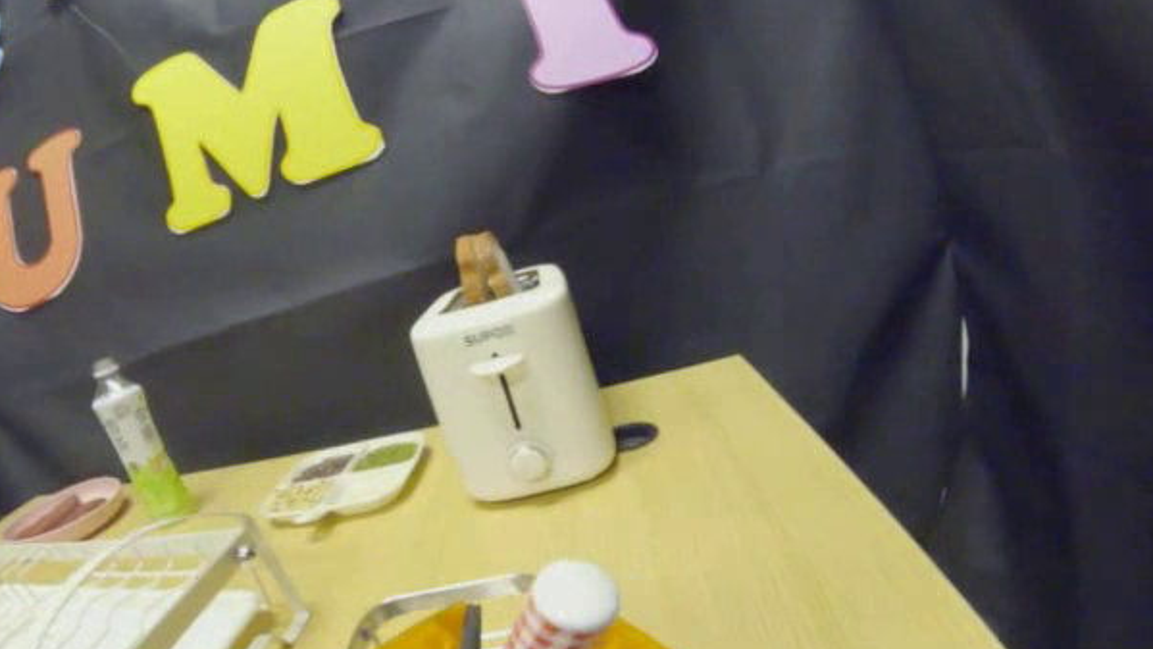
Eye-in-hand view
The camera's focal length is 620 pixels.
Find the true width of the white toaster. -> Around 11.8 centimetres across.
